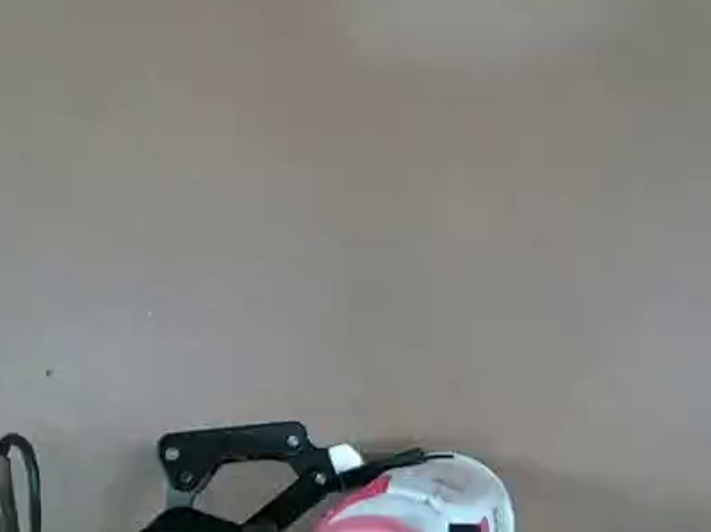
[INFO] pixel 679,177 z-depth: 35 centimetres
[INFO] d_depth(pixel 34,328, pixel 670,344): 8 centimetres
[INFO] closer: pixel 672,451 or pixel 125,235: pixel 672,451
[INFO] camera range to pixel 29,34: 46 centimetres
